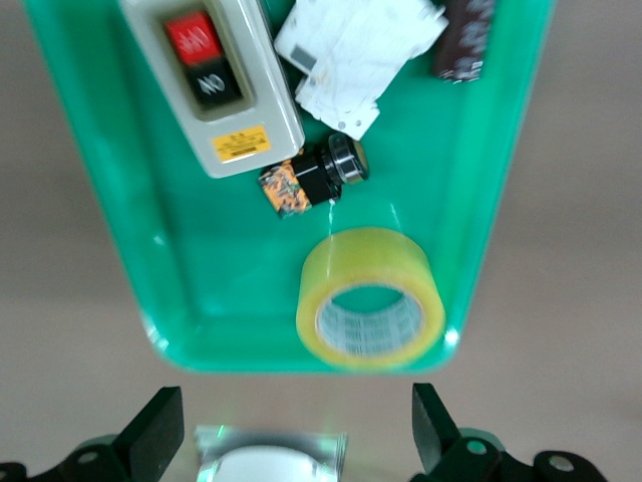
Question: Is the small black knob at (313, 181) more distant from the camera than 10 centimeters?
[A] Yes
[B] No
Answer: A

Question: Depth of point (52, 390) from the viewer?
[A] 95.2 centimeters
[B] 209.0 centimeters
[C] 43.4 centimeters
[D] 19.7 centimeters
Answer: C

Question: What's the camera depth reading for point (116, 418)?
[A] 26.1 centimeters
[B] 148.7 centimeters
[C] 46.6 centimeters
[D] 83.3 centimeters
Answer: C

